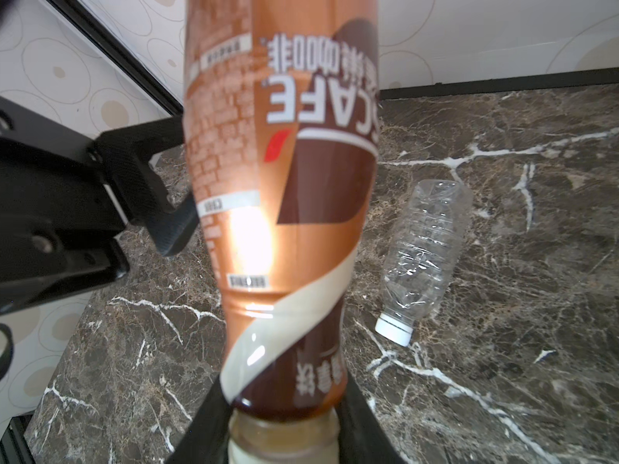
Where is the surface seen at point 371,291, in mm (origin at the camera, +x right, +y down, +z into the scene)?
(69, 64, 306)

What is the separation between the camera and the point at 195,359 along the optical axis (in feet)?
1.19

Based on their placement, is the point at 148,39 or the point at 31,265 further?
the point at 148,39

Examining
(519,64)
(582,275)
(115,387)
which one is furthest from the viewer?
(115,387)

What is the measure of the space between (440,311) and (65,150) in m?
0.31

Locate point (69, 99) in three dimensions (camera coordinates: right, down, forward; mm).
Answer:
(-485, -251, 477)

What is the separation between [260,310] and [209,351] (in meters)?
0.35

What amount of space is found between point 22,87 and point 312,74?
66.7 centimetres

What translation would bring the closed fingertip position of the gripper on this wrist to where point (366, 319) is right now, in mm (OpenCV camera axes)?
(72, 41, 203)

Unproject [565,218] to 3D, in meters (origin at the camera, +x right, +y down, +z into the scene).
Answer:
(0.235, -0.012, 0.265)

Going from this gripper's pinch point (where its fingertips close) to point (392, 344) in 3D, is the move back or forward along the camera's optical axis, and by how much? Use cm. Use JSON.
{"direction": "forward", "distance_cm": 18.5}

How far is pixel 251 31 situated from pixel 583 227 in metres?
0.33

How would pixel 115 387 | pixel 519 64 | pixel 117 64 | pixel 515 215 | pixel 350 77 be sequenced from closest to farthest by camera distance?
1. pixel 350 77
2. pixel 515 215
3. pixel 519 64
4. pixel 115 387
5. pixel 117 64

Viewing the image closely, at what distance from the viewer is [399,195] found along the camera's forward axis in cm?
33.2

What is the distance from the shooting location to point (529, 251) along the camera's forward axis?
0.27m

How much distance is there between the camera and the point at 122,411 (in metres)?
0.38

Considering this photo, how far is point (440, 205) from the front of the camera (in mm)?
263

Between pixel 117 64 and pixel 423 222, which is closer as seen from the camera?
pixel 423 222

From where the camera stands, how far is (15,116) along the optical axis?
3.35 inches

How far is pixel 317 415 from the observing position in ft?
0.21

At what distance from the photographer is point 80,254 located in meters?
0.10

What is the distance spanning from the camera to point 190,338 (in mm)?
377

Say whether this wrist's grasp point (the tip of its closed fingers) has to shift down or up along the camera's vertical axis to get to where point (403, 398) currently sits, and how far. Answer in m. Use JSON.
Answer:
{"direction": "down", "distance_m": 0.099}

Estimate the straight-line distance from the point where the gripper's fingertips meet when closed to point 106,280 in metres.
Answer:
0.09

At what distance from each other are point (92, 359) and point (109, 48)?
1.911 feet

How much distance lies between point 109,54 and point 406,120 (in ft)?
1.99

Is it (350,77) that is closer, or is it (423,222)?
(350,77)
